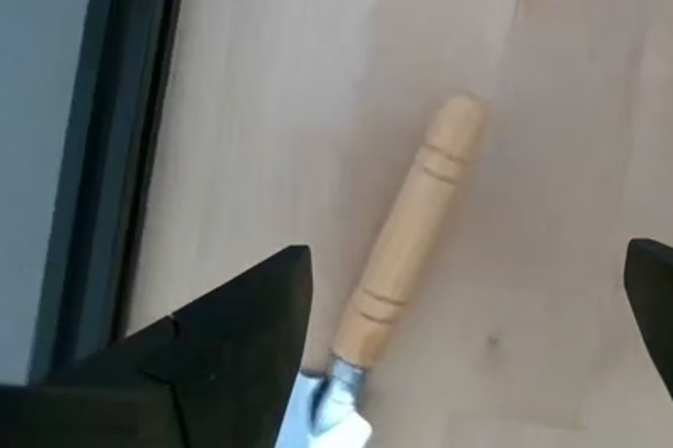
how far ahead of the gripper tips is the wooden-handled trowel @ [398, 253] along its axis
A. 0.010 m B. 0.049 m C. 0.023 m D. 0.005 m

B

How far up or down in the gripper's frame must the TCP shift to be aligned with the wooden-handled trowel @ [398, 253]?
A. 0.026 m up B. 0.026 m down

B

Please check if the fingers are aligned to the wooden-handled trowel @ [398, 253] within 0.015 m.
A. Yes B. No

B

